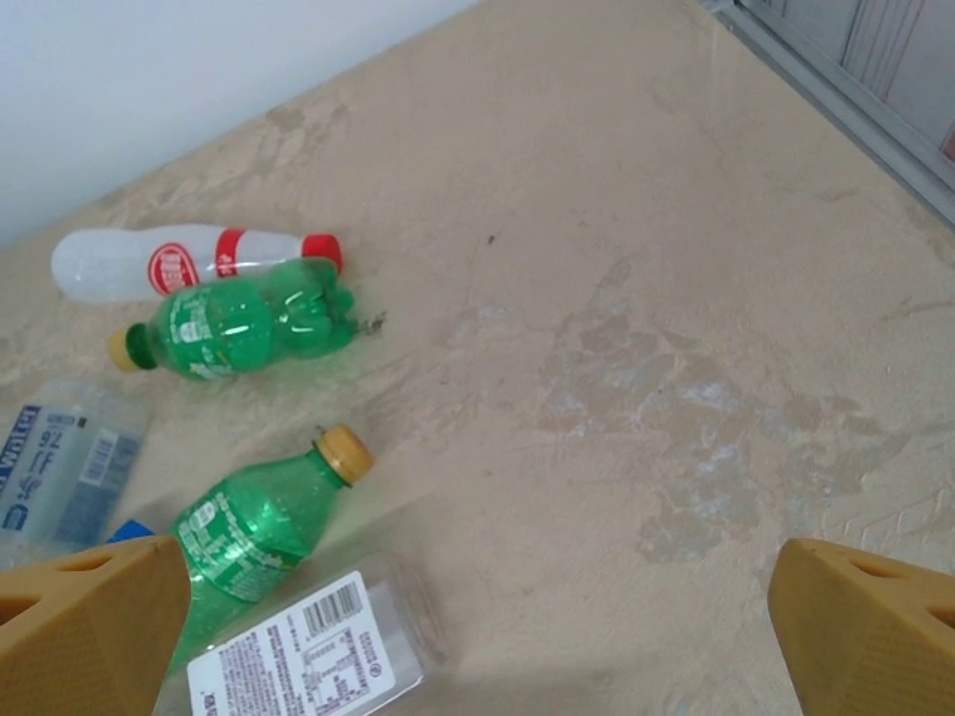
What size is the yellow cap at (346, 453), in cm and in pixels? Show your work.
Physical size ~ 2.8 cm
Endpoints: (327, 431), (363, 473)
Apparent size = sqrt((363 - 327)**2 + (473 - 431)**2) = 55 px
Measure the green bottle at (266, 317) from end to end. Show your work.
Physical size ~ 16.1 cm
Endpoints: (111, 356), (352, 296)
Apparent size = sqrt((352 - 111)**2 + (356 - 296)**2) = 248 px
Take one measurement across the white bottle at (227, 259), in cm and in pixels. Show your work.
Physical size ~ 20.9 cm
Endpoints: (51, 267), (340, 254)
Apparent size = sqrt((340 - 51)**2 + (267 - 254)**2) = 289 px
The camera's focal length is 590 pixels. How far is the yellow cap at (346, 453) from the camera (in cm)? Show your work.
Depth = focal length * physical size / apparent size = 590 * 2.8 / 55 = 30.0 cm
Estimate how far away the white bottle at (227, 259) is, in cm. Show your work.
Depth = focal length * physical size / apparent size = 590 * 20.9 / 289 = 42.7 cm
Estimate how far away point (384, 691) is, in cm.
24.2
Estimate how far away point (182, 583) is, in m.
0.10
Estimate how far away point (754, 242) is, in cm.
33.4
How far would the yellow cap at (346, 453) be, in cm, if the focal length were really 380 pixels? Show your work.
Depth = focal length * physical size / apparent size = 380 * 2.8 / 55 = 19.3 cm
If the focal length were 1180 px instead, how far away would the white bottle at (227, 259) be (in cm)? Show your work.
Depth = focal length * physical size / apparent size = 1180 * 20.9 / 289 = 85.3 cm
